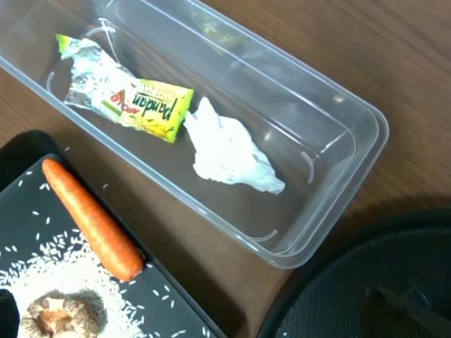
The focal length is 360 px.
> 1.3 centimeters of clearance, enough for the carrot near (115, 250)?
No.
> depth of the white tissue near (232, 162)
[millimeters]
Roughly 318 millimeters from the viewpoint.
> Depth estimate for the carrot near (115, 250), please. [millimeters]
I'd estimate 311 millimeters.
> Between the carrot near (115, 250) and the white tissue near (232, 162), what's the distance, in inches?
My estimate is 5.0 inches.
